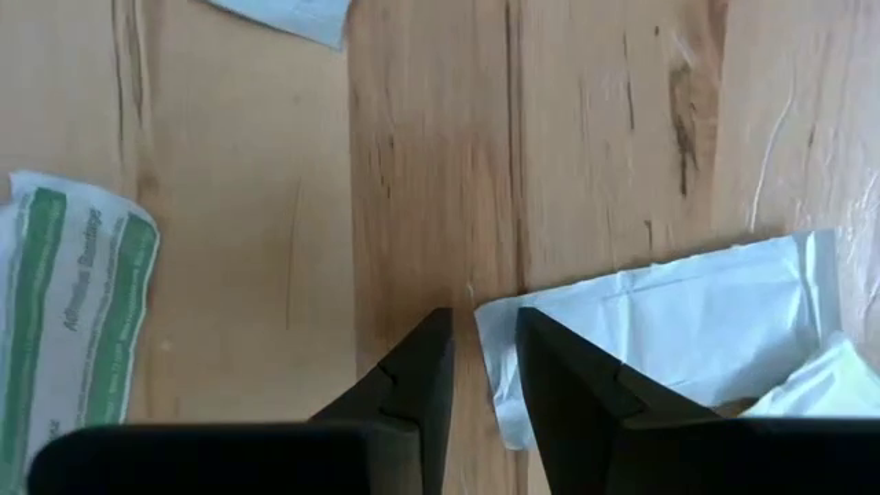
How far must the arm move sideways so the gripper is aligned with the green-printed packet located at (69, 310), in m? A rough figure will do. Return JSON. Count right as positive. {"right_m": -0.09}
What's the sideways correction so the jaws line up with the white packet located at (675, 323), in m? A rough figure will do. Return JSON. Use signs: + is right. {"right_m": 0.04}
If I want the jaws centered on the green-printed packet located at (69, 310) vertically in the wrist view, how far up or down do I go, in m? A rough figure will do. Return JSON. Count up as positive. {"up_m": 0.01}
